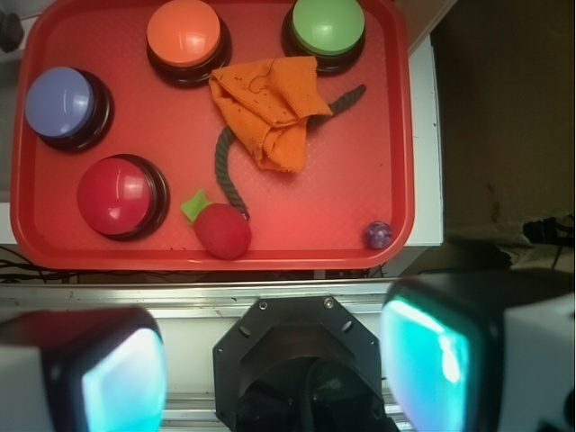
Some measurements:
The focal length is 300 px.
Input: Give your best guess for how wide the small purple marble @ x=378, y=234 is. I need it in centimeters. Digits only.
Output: 2.7
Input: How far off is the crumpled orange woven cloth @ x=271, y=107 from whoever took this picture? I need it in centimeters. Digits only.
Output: 26.6
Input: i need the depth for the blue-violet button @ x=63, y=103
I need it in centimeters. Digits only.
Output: 27.6
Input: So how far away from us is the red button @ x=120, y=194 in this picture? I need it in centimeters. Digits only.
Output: 27.0
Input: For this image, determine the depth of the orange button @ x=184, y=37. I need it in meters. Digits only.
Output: 0.274
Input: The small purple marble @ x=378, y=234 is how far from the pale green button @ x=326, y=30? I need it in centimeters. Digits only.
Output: 19.9
